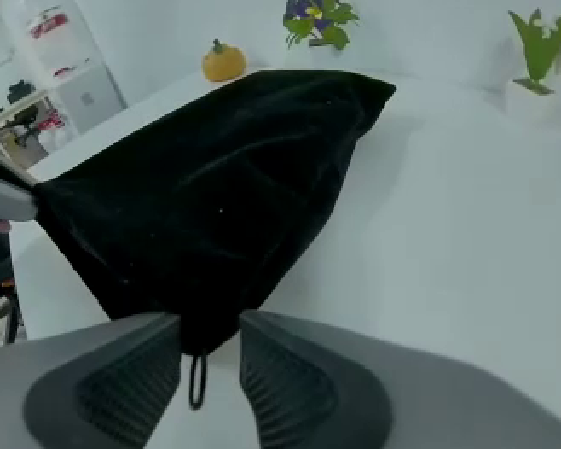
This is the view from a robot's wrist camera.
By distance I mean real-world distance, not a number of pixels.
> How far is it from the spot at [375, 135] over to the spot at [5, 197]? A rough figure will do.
My estimate is 38 cm.
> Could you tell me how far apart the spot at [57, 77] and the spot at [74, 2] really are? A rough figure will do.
Close to 42 cm.
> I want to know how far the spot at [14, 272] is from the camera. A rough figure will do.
Roughly 19 cm from the viewpoint.
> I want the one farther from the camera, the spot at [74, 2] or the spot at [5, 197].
The spot at [74, 2], by depth.
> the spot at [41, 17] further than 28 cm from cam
yes
